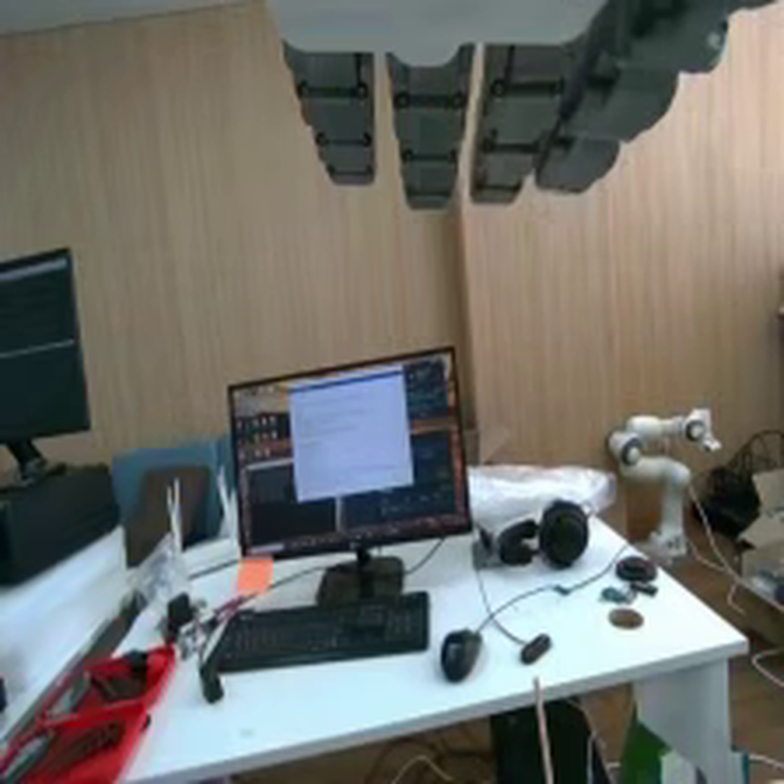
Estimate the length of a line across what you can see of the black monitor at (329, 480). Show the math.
Real size ~ 51.0 cm
Edges: (239, 490), (462, 467)
Size in the image = sqrt((462 - 239)**2 + (490 - 467)**2) = 224 px
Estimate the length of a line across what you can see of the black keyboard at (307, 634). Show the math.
Real size ~ 42.9 cm
Edges: (217, 644), (429, 621)
Size in the image = sqrt((429 - 217)**2 + (644 - 621)**2) = 213 px
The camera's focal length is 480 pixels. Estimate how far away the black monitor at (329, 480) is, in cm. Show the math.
Depth = focal length * real size / size in the image = 480 * 51.0 / 224 = 109.3 cm
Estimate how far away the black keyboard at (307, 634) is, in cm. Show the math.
Depth = focal length * real size / size in the image = 480 * 42.9 / 213 = 96.7 cm
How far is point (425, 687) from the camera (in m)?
0.783
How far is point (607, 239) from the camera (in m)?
2.556
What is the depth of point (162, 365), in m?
2.565
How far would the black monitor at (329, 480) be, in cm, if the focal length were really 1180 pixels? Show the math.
Depth = focal length * real size / size in the image = 1180 * 51.0 / 224 = 268.7 cm
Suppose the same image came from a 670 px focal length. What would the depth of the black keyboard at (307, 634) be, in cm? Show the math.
Depth = focal length * real size / size in the image = 670 * 42.9 / 213 = 134.9 cm
